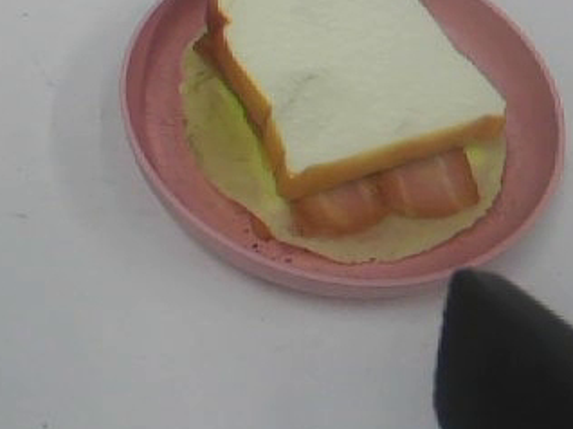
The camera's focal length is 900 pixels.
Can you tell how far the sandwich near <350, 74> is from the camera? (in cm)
41.2cm.
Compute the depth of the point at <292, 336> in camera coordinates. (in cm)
39.6cm.
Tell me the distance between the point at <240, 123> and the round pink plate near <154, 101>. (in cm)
5.0cm.
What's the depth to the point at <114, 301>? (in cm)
39.4cm.
